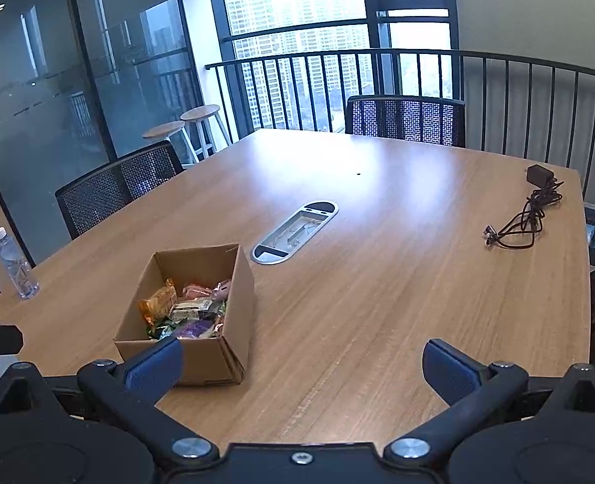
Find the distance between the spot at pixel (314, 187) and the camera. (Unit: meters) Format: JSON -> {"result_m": 0.941}
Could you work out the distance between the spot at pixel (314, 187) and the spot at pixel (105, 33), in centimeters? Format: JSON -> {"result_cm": 205.3}
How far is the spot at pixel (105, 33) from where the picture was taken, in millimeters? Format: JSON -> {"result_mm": 1936}
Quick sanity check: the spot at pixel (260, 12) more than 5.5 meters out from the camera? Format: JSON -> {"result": false}
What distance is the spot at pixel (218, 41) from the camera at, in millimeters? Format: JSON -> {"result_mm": 2601}
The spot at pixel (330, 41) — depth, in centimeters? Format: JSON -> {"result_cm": 211.3}
